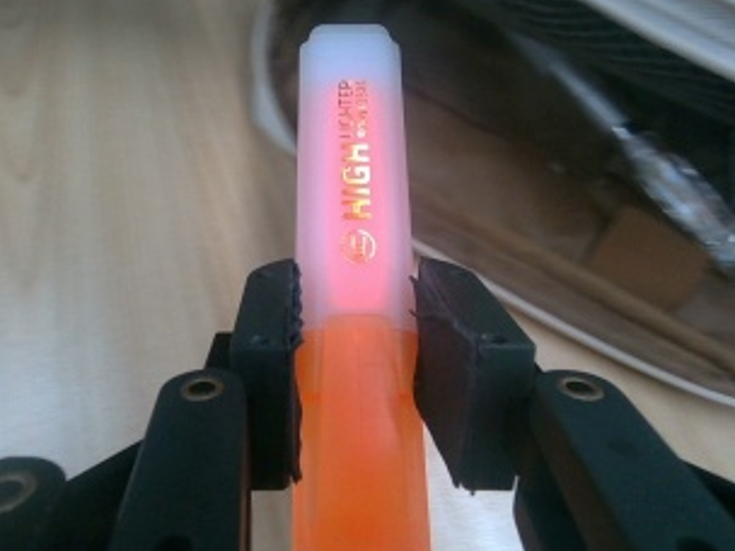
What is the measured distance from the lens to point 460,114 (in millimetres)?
180

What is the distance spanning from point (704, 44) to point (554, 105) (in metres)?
0.072

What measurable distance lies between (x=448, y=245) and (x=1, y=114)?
6.43 inches

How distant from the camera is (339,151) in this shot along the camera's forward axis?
9.9cm

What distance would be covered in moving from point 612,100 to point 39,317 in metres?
0.195

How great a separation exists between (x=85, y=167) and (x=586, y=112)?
0.554 ft

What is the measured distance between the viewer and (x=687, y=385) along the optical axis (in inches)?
5.93

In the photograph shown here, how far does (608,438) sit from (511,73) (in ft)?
0.512

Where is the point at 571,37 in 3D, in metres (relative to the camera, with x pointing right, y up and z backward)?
(0.053, 0.062, -0.142)

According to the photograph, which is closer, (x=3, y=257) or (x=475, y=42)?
(x=3, y=257)

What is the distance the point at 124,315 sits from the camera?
0.149 m

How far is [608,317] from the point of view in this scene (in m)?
0.154

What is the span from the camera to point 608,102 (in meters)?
0.182

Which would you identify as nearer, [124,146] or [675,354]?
[675,354]

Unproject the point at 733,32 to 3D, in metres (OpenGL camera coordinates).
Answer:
(0.070, 0.047, -0.108)

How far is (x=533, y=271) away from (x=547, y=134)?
0.051m

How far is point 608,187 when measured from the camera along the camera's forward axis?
0.172 metres

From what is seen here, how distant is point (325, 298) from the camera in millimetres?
87

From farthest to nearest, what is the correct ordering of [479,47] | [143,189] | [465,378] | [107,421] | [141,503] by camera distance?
[479,47] > [143,189] > [107,421] > [465,378] > [141,503]

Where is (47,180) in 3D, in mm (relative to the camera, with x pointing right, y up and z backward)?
(-107, 32, -165)

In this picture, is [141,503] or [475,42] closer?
[141,503]

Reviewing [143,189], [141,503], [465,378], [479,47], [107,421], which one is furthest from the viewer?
[479,47]

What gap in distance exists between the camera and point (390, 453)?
78 mm
